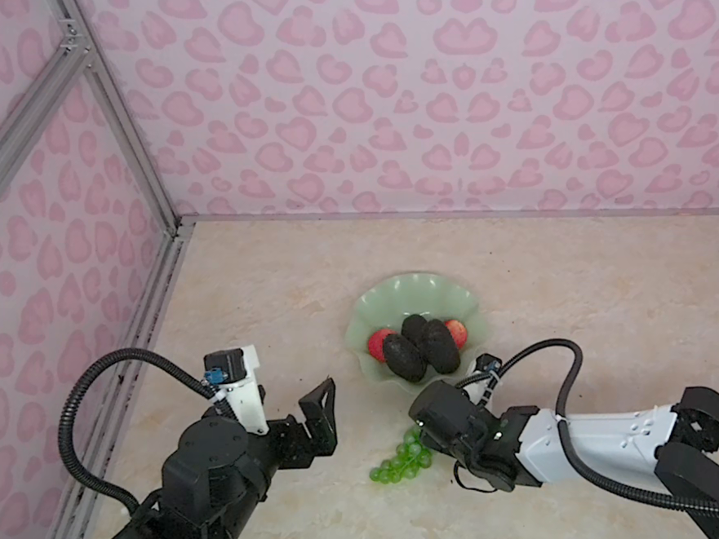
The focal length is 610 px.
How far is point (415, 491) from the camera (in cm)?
88.2
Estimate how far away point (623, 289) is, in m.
1.11
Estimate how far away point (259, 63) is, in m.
1.01
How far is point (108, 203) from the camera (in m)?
1.07
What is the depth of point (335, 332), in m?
1.06
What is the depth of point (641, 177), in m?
1.21
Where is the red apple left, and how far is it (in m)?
(376, 340), 0.989 m
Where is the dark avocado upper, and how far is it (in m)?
(404, 360), 0.942 m
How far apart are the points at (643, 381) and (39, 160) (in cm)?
98.7
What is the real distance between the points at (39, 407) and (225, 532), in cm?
51.8
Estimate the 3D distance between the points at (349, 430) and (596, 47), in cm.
72.8
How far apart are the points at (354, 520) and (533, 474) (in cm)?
33.1
